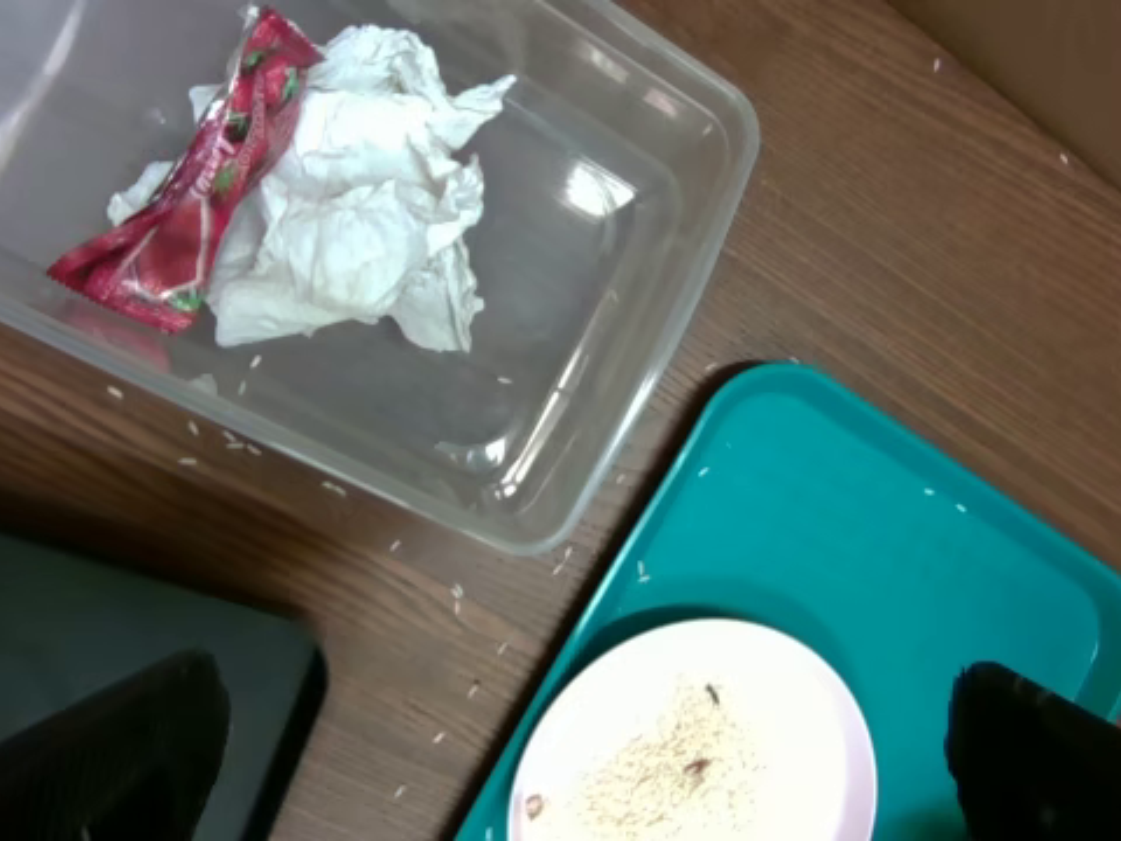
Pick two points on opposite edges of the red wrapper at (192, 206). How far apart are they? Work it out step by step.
Actual span ~ 12.9 cm
Endpoints: (111, 306), (319, 51)
Span in pixels = sqrt((319 - 111)**2 + (306 - 51)**2) = 329 px
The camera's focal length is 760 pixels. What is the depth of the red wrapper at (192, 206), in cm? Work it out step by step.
Distance = focal length * actual span / span in pixels = 760 * 12.9 / 329 = 29.8 cm
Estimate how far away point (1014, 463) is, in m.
0.427
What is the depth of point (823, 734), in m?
0.387
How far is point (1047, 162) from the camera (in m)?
0.426
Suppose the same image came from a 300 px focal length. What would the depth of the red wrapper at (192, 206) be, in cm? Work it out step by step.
Distance = focal length * actual span / span in pixels = 300 * 12.9 / 329 = 11.8 cm
